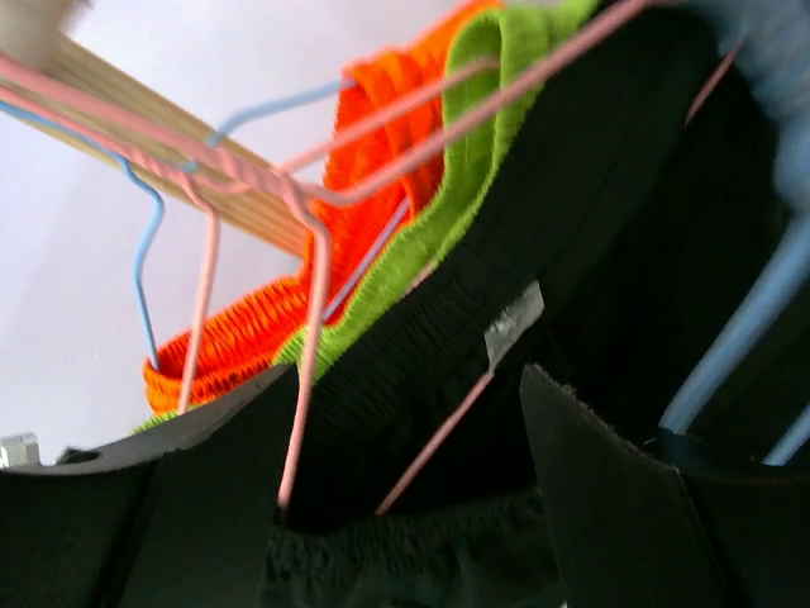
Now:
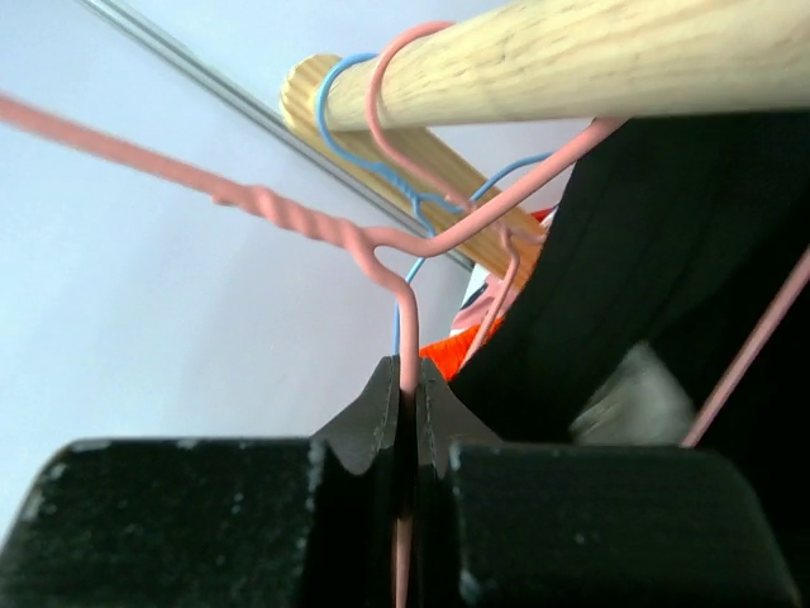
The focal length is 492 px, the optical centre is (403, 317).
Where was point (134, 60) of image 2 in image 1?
out of view
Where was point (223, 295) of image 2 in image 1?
[20, 301]
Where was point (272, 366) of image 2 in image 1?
[96, 374]
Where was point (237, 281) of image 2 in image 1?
[37, 283]
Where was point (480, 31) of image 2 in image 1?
out of view
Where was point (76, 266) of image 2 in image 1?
out of view
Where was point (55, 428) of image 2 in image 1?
out of view
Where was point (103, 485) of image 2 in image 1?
on the gripper
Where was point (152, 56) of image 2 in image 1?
out of view
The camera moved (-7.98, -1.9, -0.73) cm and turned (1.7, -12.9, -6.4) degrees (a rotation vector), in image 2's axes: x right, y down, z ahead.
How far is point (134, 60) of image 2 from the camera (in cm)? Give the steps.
Same point in image 1: out of view, so can't triangulate
Estimated depth ≈ 75.9 cm
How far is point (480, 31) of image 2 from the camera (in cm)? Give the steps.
Same point in image 1: out of view, so can't triangulate
Estimated depth ≈ 12.0 cm
